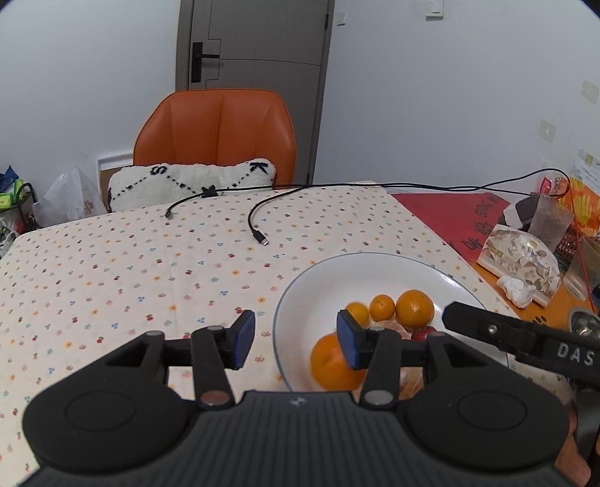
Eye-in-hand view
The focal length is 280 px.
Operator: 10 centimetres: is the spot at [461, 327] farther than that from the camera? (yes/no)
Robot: Yes.
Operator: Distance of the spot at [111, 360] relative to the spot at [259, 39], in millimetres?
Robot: ~1674 millimetres.
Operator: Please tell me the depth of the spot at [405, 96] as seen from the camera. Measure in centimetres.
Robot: ~96.6 centimetres.
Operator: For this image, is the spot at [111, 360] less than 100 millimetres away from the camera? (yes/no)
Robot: Yes.
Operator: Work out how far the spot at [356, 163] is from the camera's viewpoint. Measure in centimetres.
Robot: ~138.8 centimetres.
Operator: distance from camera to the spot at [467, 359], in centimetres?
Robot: ~7.6 centimetres.
